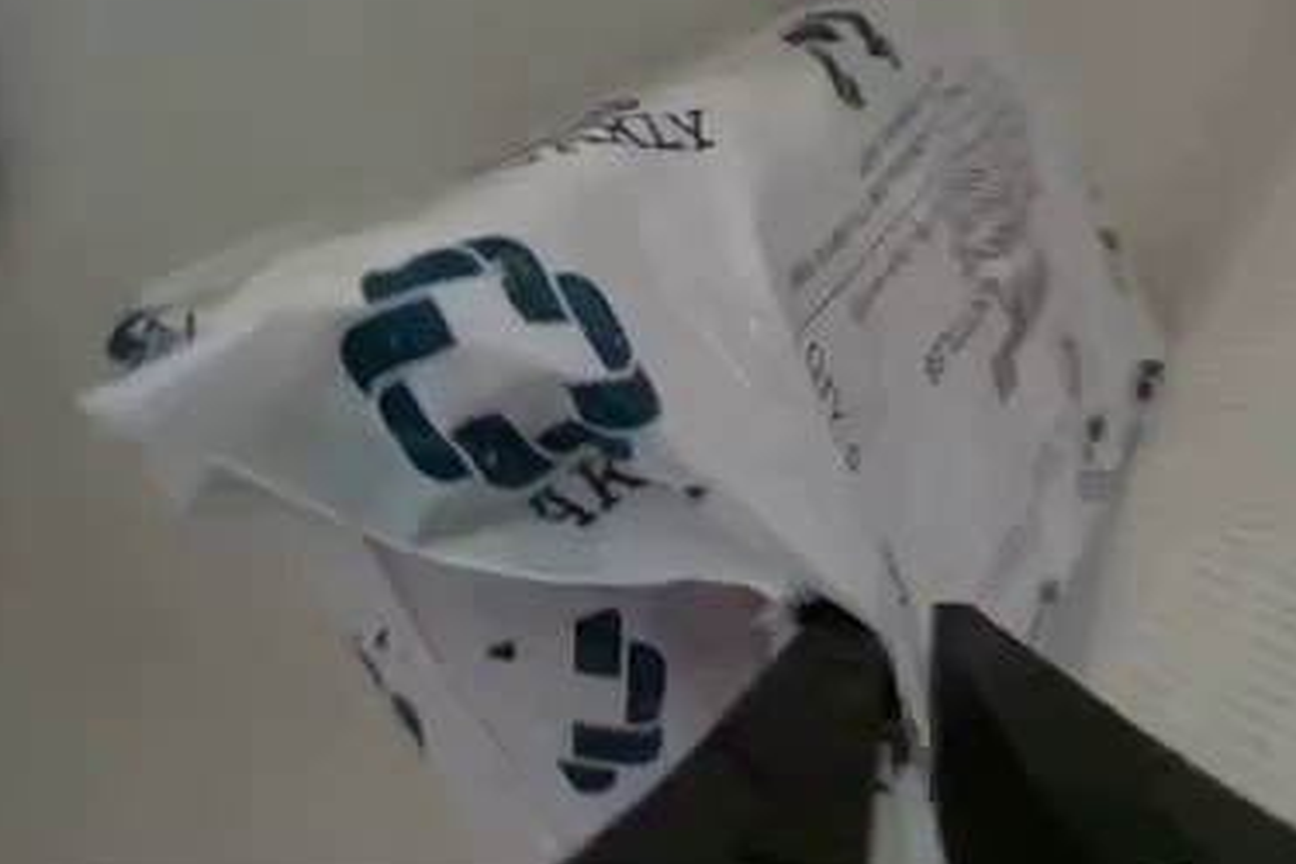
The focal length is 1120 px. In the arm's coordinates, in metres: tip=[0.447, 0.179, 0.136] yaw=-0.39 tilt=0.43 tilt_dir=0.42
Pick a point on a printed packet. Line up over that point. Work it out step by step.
Printed packet: pixel (703, 354)
Where the gripper would land: (687, 540)
Offset right in the picture ≈ -0.023 m
Offset up in the picture ≈ 0.029 m
Picture right, in the arm's axes = (cos(yaw), sin(yaw)) = (cos(-0.39), sin(-0.39)) = (0.925, -0.380)
Picture up, in the arm's axes = (-sin(yaw), cos(yaw)) = (0.380, 0.925)
Move = offset right × picture right + offset up × picture up = -0.023 × (0.925, -0.380) + 0.029 × (0.380, 0.925) = (-0.010, 0.036) m
Target = tip + move = (0.447, 0.179) + (-0.010, 0.036) = (0.437, 0.215) m
Distance to move = √((-0.010)² + 0.036²) = 0.037 m
Lined up to begin with (within 0.02 m)? 0.037 ≥ 0.02, so no
